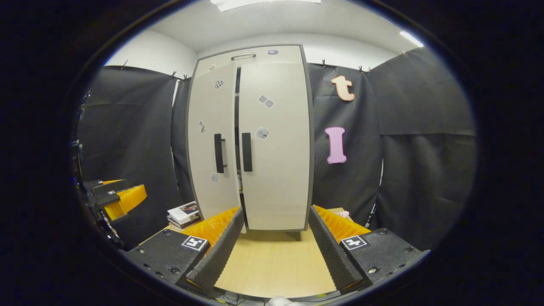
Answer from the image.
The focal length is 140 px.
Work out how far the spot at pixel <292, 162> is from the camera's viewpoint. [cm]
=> 47.4
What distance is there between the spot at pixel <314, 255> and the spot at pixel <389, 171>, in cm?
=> 91.0
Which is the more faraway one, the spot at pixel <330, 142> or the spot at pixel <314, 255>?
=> spot at pixel <330, 142>
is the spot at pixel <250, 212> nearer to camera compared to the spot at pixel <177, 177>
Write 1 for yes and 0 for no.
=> 1
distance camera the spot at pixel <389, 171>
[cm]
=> 79.1
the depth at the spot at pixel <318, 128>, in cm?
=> 100.6
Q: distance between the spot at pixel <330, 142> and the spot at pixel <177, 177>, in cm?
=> 146.2
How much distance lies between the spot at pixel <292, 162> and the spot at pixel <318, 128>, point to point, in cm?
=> 66.3
